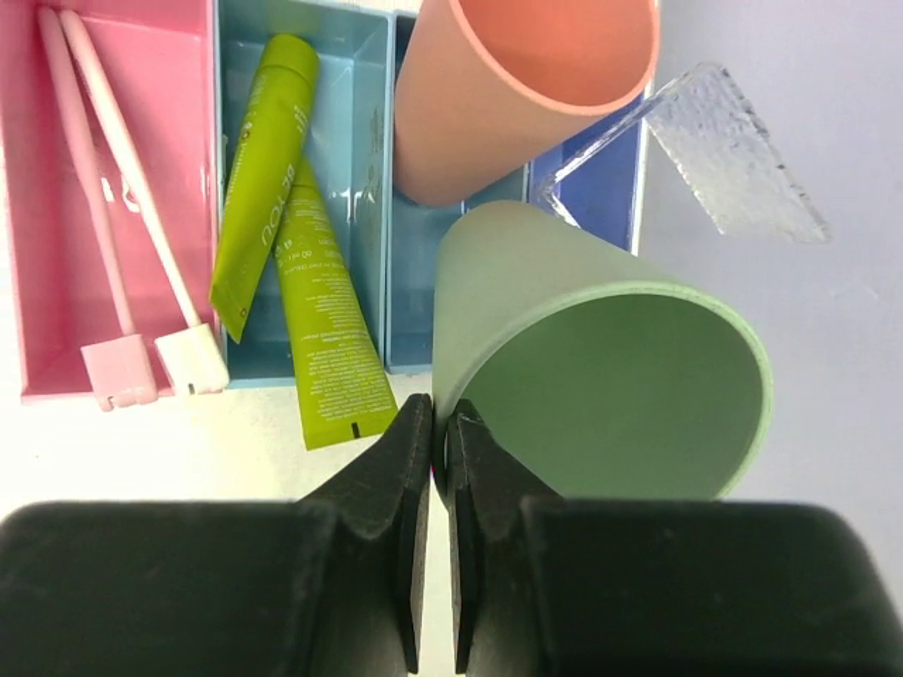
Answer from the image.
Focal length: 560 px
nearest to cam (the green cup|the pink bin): the green cup
